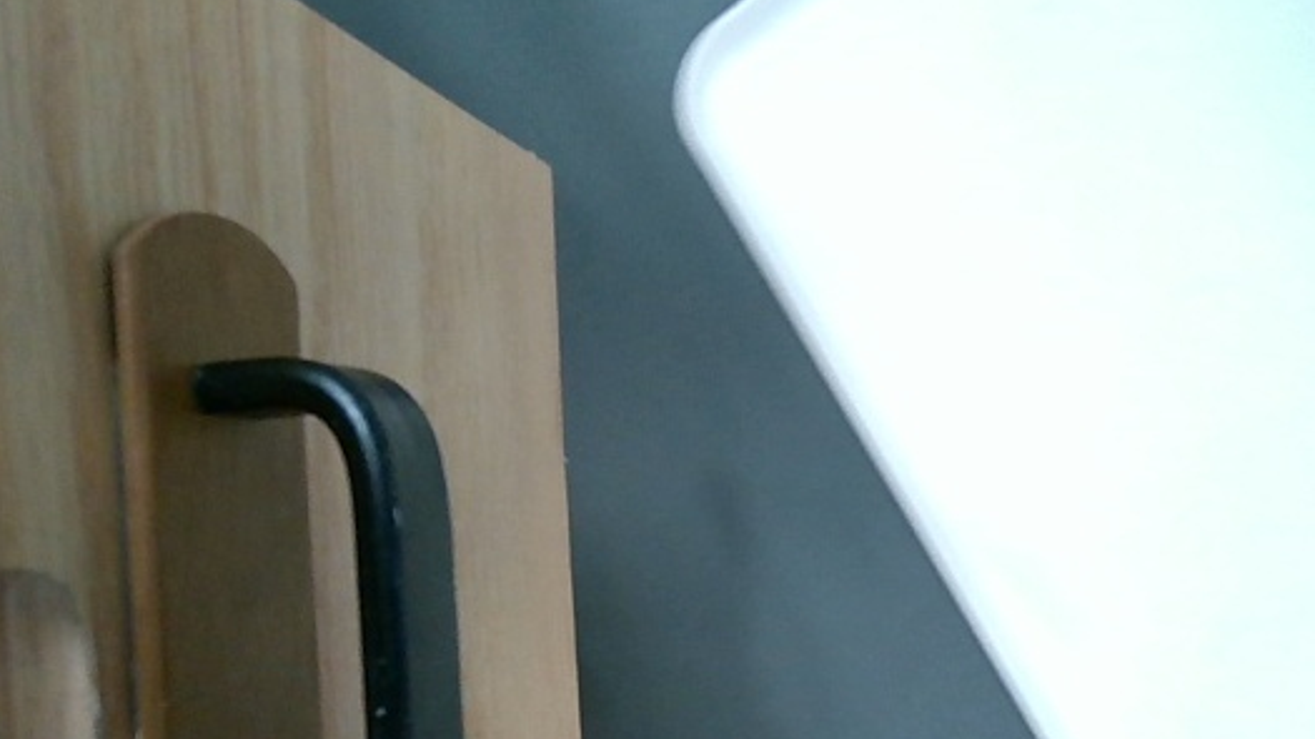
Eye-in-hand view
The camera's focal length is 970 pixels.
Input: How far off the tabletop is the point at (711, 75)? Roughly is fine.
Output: 0 centimeters
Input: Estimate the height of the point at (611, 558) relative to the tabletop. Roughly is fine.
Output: 0 centimeters
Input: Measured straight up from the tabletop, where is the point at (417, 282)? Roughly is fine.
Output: 20 centimeters
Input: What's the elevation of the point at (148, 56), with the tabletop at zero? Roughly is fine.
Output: 26 centimeters
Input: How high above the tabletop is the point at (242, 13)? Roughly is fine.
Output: 24 centimeters
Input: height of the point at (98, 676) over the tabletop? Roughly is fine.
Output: 28 centimeters
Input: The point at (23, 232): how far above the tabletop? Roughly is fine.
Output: 28 centimeters
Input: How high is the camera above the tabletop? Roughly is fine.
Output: 38 centimeters
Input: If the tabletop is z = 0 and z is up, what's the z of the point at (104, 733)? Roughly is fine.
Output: 28 centimeters
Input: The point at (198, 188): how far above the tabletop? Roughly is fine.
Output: 26 centimeters
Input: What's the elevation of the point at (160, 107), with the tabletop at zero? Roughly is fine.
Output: 26 centimeters
